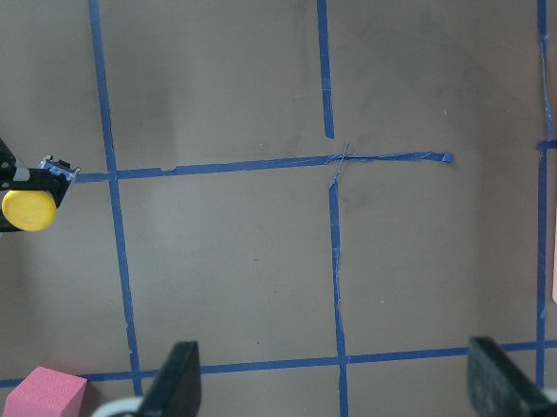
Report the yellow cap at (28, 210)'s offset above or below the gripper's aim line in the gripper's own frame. The gripper's vertical error to the yellow cap at (28, 210), expressed in its own frame, is 2.2 cm up.
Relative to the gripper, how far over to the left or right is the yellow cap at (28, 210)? Compared with the fingertips, the yellow cap at (28, 210) sits off to the side by 22.6 cm to the left.
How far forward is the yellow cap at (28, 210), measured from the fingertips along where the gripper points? The forward offset of the yellow cap at (28, 210) from the gripper's fingertips along the approach axis is 18.8 cm.
